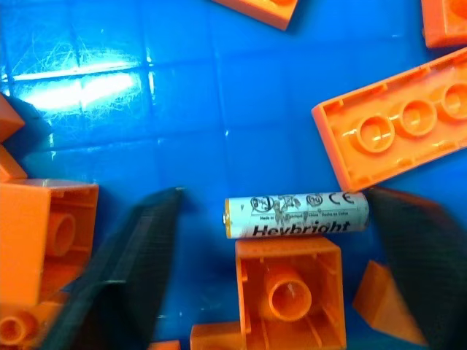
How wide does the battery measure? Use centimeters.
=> 1.4 centimetres.
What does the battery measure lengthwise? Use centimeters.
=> 4.9 centimetres.
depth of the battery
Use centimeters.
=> 9.8 centimetres.
